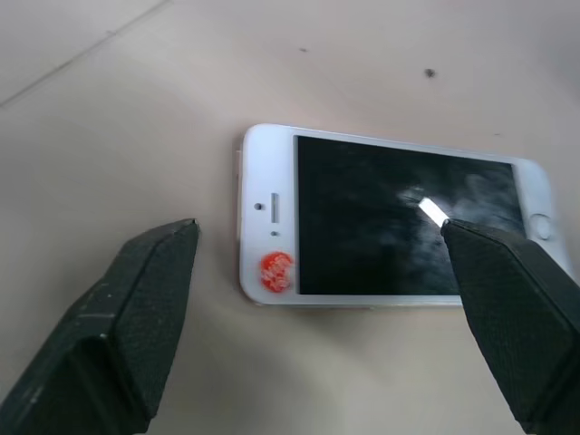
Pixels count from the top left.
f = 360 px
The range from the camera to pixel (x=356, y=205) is 117 mm.
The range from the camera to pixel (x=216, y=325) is 98 mm.
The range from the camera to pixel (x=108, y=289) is 63 mm.
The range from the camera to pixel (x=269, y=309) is 105 mm.
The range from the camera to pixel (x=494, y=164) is 138 mm.
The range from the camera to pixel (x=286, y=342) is 102 mm.
